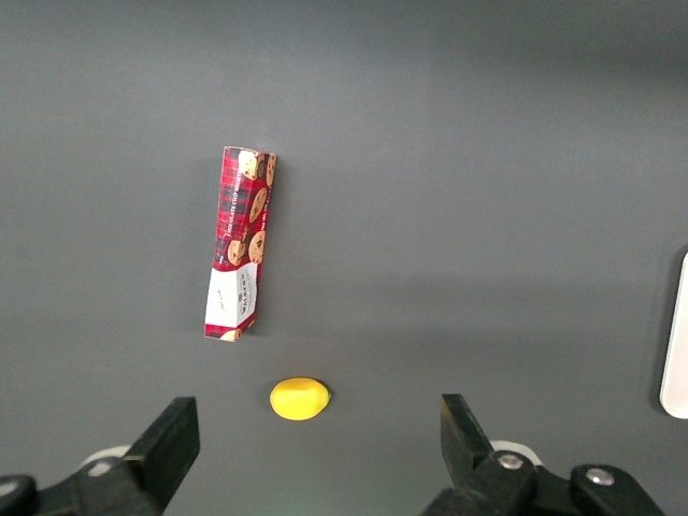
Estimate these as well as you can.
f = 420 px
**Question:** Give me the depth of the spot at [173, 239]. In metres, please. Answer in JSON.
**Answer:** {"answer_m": 0.553}

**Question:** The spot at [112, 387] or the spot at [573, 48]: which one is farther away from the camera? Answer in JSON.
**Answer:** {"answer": "spot at [112, 387]"}

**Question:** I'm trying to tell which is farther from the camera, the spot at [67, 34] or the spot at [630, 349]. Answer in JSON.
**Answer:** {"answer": "spot at [630, 349]"}

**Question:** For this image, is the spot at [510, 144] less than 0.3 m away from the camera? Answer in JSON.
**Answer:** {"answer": false}

